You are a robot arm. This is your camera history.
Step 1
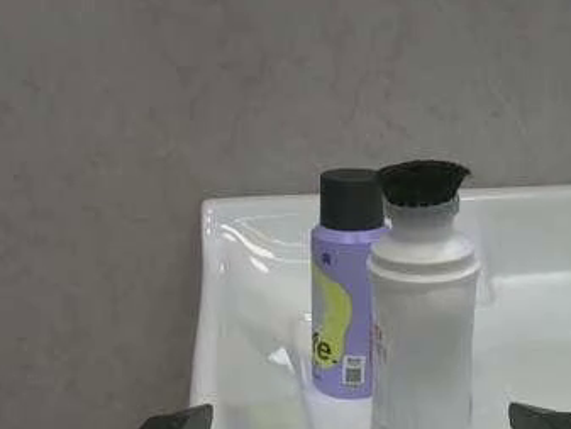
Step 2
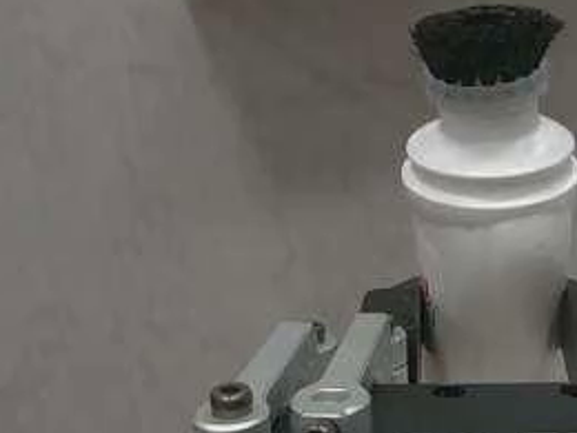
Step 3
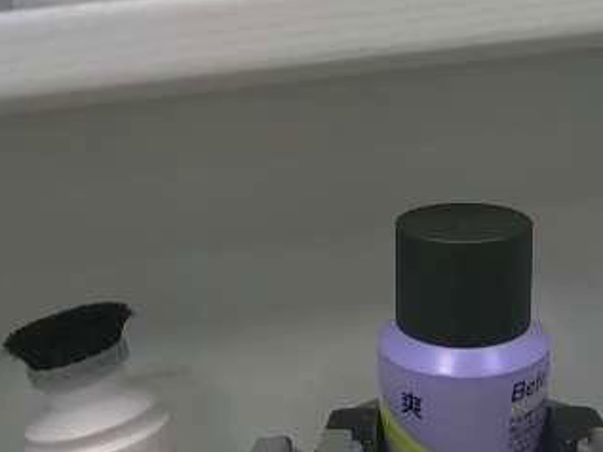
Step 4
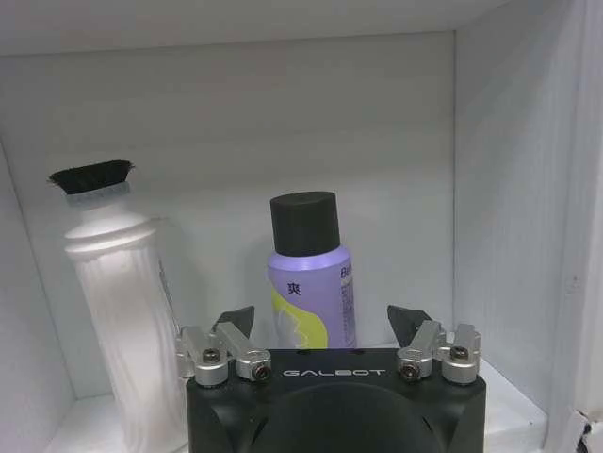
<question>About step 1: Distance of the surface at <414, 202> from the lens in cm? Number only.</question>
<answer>21.5</answer>
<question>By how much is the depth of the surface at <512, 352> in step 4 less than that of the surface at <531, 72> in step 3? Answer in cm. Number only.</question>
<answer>3.7</answer>
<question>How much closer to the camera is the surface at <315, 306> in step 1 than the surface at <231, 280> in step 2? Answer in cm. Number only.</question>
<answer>17.9</answer>
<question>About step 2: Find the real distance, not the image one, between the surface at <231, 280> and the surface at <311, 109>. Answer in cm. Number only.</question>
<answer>11.0</answer>
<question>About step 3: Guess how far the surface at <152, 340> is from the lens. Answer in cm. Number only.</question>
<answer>25.6</answer>
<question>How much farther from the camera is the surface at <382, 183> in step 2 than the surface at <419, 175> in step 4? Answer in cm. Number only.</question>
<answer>28.3</answer>
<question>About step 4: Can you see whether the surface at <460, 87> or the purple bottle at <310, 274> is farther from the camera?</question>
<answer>surface at <460, 87></answer>
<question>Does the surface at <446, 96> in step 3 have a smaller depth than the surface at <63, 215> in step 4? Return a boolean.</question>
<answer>False</answer>
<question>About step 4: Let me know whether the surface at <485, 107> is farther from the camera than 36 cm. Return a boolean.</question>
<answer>False</answer>
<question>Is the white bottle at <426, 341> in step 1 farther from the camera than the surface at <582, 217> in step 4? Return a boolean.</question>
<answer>True</answer>
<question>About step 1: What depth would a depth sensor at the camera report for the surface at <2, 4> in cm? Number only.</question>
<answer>46.2</answer>
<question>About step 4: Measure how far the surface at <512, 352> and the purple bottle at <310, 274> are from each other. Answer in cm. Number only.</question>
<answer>12.5</answer>
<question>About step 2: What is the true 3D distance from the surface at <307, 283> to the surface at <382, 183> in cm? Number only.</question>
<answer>7.4</answer>
